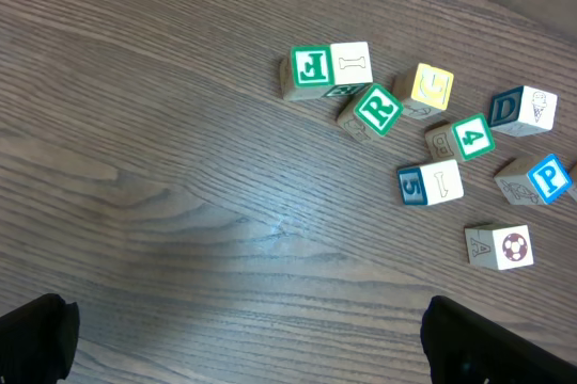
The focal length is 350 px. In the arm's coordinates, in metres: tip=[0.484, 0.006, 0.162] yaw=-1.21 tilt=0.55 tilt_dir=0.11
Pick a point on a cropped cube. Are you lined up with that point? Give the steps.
Cropped cube: pixel (521, 107)
Spot straight below the gripper: (202, 254)
Offset right in the picture ~ 0.244 m
Offset up in the picture ~ 0.115 m
Picture right, in the arm's axes = (cos(yaw), sin(yaw)) = (cos(-1.21), sin(-1.21)) = (0.353, -0.936)
Picture up, in the arm's axes = (-sin(yaw), cos(yaw)) = (0.936, 0.353)
Move = offset right * picture right + offset up * picture up = 0.244 * (0.353, -0.936) + 0.115 * (0.936, 0.353) = (0.194, -0.188) m
Target = tip + move = (0.484, 0.006) + (0.194, -0.188) = (0.678, -0.182) m
Distance to move = sqrt(0.194**2 + (-0.188)**2) = 0.270 m
Lined up (within 0.02 m)? 0.270 >= 0.02, so no
